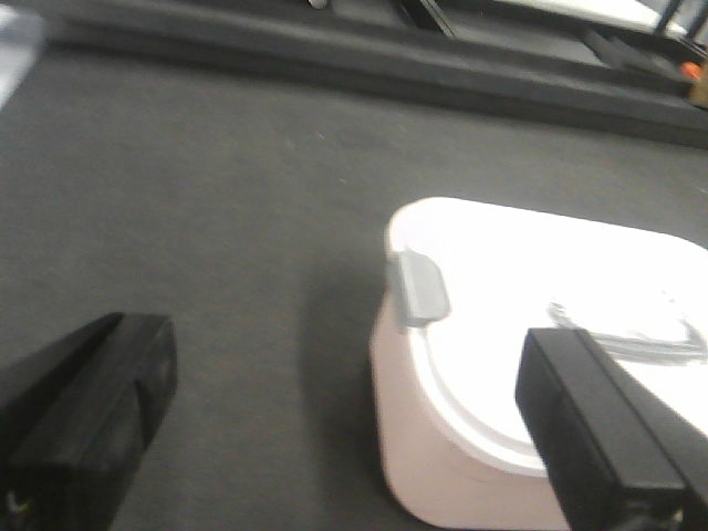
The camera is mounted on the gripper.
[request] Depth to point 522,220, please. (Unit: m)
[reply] 0.435
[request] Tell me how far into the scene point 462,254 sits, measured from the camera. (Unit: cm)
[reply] 40.1
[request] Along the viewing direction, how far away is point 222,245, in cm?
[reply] 60.2
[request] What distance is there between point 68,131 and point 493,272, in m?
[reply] 0.556
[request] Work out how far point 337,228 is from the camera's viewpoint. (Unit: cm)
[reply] 67.0
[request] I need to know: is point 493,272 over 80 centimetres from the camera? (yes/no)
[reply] no
